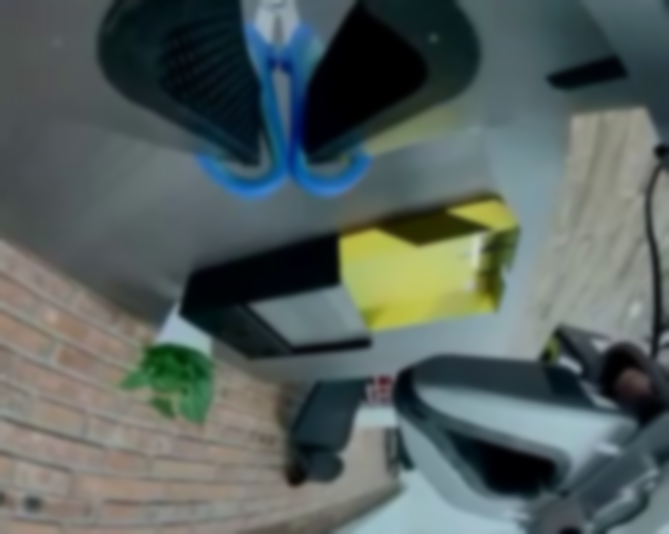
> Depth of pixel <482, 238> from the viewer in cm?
33.0cm
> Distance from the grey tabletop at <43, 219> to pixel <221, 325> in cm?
30.1cm
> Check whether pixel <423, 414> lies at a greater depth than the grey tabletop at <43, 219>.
nope
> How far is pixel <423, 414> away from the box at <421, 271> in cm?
30.3cm
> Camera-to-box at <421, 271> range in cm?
38.4cm
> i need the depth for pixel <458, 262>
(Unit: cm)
36.9cm
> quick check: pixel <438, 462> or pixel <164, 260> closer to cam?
pixel <438, 462>
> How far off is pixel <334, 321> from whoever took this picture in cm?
38.2cm
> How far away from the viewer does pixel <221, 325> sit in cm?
36.1cm
